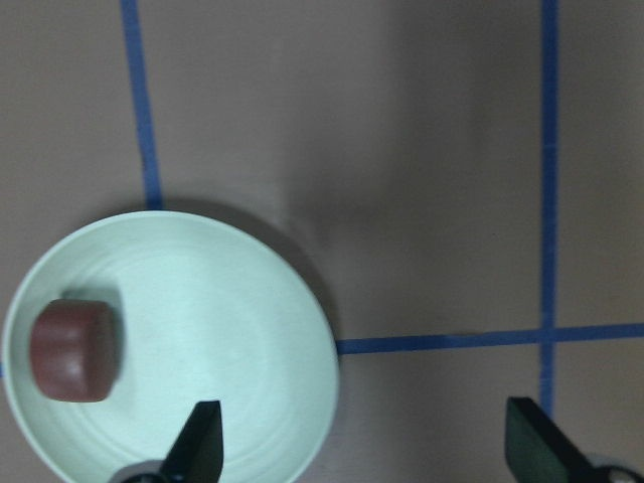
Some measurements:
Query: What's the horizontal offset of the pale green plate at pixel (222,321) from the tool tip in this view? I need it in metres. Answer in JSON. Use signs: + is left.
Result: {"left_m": 0.078}
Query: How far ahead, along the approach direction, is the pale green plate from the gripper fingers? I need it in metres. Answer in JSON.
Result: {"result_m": 0.138}
